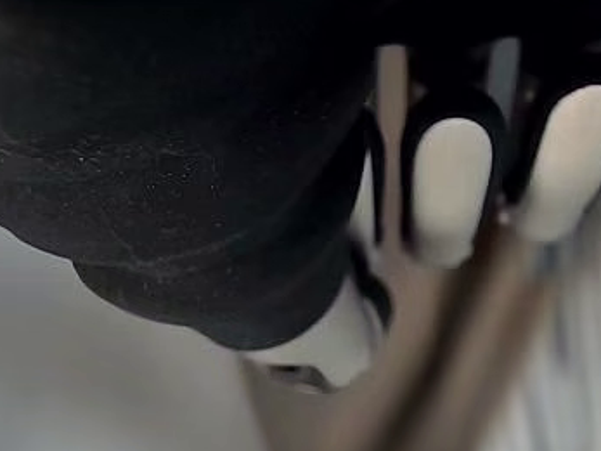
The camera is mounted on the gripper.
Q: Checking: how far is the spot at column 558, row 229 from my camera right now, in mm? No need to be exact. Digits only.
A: 102
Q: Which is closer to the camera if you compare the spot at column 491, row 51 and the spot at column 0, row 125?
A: spot at column 0, row 125
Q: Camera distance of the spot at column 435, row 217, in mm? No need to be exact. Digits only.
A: 95
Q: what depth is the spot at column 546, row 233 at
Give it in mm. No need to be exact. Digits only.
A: 103
